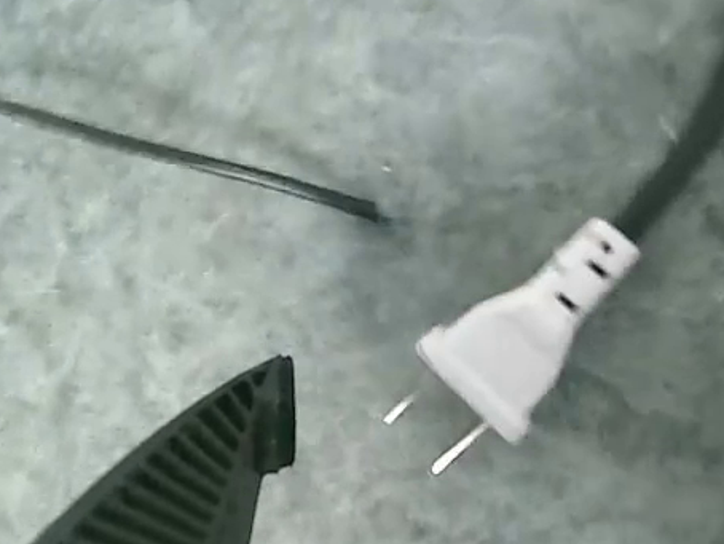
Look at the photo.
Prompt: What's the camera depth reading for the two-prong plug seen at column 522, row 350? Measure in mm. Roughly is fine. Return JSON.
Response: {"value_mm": 130}

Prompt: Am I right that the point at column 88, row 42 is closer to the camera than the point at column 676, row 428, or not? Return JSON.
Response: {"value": false}

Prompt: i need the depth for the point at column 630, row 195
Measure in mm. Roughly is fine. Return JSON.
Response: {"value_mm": 127}

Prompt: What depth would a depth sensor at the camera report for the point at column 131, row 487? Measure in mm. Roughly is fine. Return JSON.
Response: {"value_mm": 95}

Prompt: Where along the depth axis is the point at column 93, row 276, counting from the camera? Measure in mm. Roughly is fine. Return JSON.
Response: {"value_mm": 173}

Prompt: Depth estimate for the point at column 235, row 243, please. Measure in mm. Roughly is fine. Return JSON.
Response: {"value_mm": 158}

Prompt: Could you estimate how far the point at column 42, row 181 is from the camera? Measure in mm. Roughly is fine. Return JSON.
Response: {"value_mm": 180}

